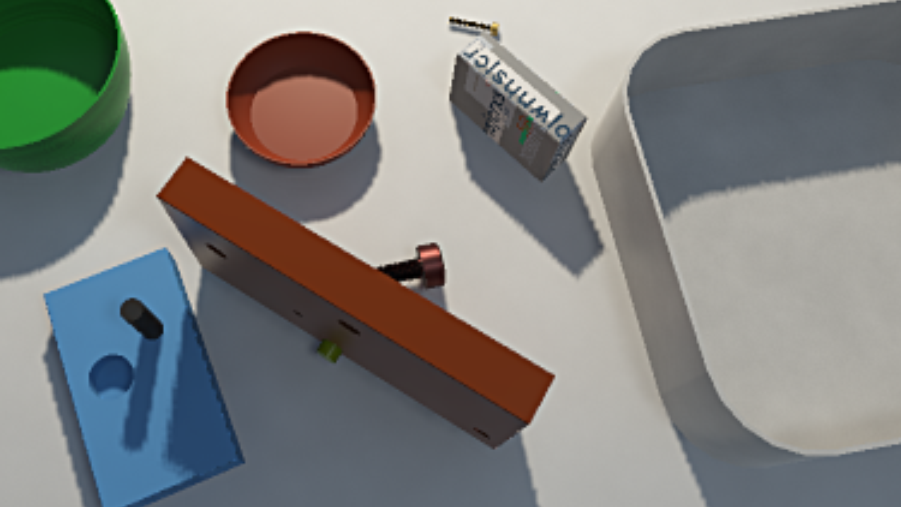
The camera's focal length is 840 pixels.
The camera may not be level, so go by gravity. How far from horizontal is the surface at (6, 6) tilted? 79°
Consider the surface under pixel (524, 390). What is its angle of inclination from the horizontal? 0°
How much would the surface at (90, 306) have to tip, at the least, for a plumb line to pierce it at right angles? 0°
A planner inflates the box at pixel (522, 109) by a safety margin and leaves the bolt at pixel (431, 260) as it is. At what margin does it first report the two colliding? 7.0cm
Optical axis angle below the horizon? 71°
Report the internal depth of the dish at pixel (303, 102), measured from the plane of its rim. 1.9cm
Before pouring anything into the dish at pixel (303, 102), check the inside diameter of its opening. 8.0cm
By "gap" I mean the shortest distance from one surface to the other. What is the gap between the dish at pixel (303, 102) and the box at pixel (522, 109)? 4.2cm
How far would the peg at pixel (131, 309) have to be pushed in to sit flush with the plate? 4.0cm
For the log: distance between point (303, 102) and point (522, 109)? 12.7cm
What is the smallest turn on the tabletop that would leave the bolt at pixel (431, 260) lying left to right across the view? 14°
